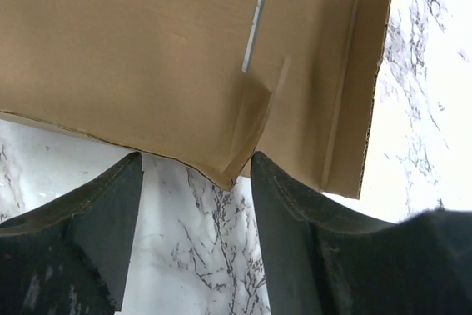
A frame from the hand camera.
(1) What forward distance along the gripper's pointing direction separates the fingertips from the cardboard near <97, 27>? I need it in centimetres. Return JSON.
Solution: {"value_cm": 7.8}
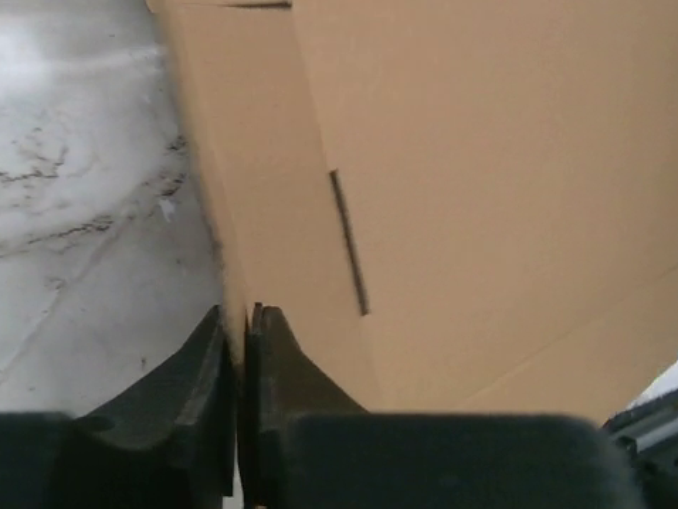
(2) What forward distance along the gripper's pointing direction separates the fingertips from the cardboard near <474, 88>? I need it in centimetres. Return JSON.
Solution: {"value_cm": 14.6}
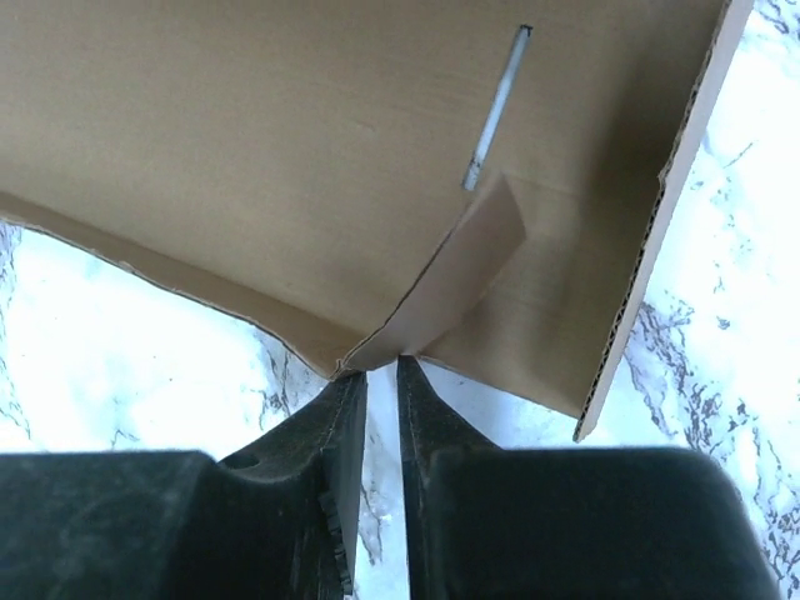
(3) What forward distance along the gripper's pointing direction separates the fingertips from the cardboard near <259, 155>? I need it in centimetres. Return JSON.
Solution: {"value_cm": 7.9}
